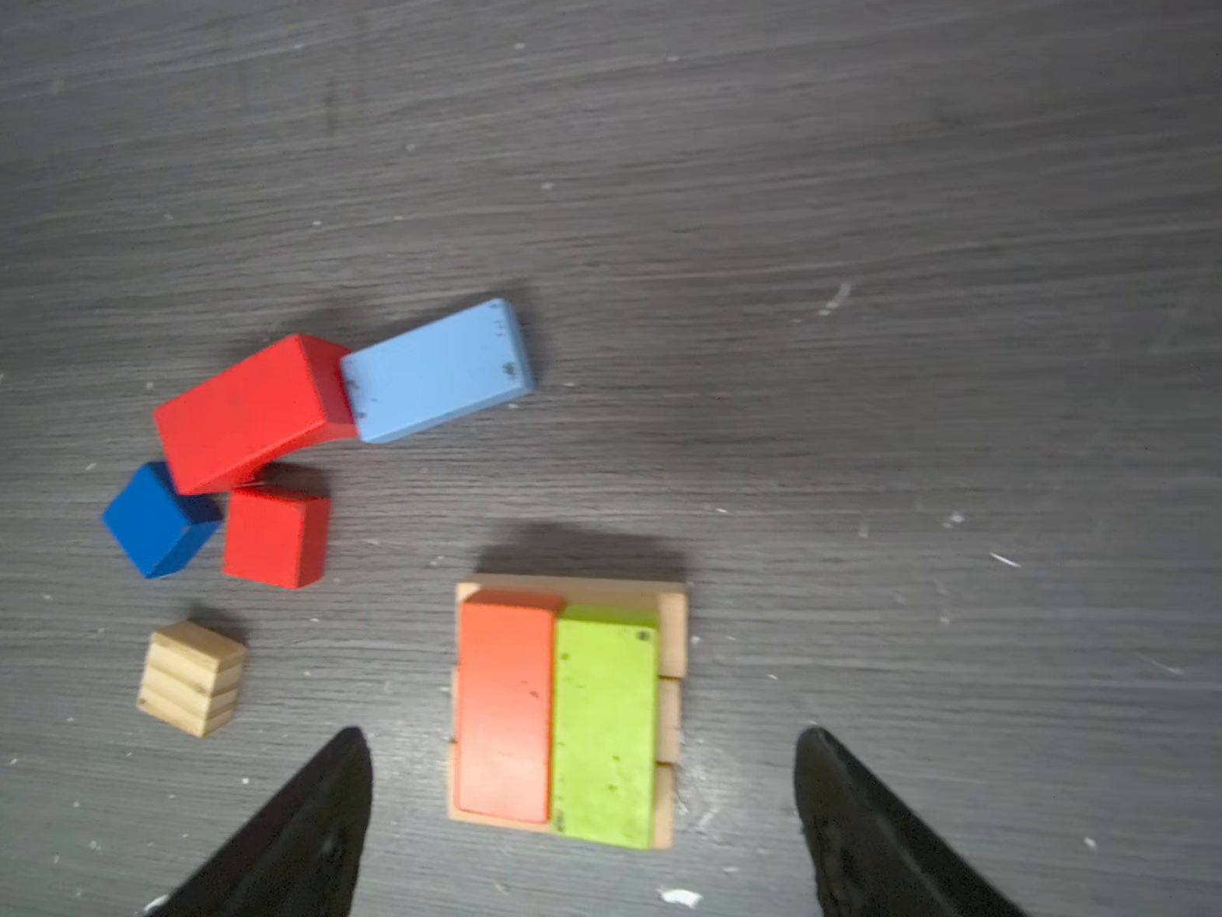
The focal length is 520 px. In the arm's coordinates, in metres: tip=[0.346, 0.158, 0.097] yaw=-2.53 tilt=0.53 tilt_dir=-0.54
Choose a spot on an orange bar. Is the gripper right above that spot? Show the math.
Orange bar: at (504, 720)
Spot straight below the gripper: (630, 643)
Error right in the image ≈ -0.037 m
Error up in the image ≈ -0.024 m
Image right, in the arm's axes = (cos(yaw), sin(yaw)) = (cos(-2.53), sin(-2.53)) = (-0.819, -0.574)
Image up, in the arm's axes = (-sin(yaw), cos(yaw)) = (0.574, -0.819)
Move = error right * image right + error up * image up = -0.037 * (-0.819, -0.574) + (-0.024) * (0.574, -0.819) = (0.017, 0.041) m
New position = tip + move = (0.346, 0.158) + (0.017, 0.041) = (0.363, 0.199) m
Distance to move = sqrt(0.017^2 + 0.041^2) = 0.044 m
Lined up (within 0.02 m)? 0.044 >= 0.02, so no
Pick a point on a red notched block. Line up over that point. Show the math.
Red notched block: at (270, 409)
Spot straight below the gripper: (630, 643)
Error right in the image ≈ -0.117 m
Error up in the image ≈ 0.064 m
Image right, in the arm's axes = (cos(yaw), sin(yaw)) = (cos(-2.53), sin(-2.53)) = (-0.819, -0.574)
Image up, in the arm's axes = (-sin(yaw), cos(yaw)) = (0.574, -0.819)
Move = error right * image right + error up * image up = -0.117 * (-0.819, -0.574) + 0.064 * (0.574, -0.819) = (0.133, 0.015) m
New position = tip + move = (0.346, 0.158) + (0.133, 0.015) = (0.479, 0.173) m
Distance to move = sqrt(0.133^2 + 0.015^2) = 0.134 m
Already lined up (within 0.02 m)? 0.134 >= 0.02, so no
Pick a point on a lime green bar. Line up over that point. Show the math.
Lime green bar: at (602, 639)
Spot straight below the gripper: (630, 643)
Error right in the image ≈ -0.009 m
Error up in the image ≈ 0.000 m
Image right, in the arm's axes = (cos(yaw), sin(yaw)) = (cos(-2.53), sin(-2.53)) = (-0.819, -0.574)
Image up, in the arm's axes = (-sin(yaw), cos(yaw)) = (0.574, -0.819)
Move = error right * image right + error up * image up = -0.009 * (-0.819, -0.574) + 0.000 * (0.574, -0.819) = (0.007, 0.005) m
New position = tip + move = (0.346, 0.158) + (0.007, 0.005) = (0.353, 0.163) m
Distance to move = sqrt(0.007^2 + 0.005^2) = 0.009 m
Already lined up (within 0.02 m)? 0.009 < 0.02, so yes
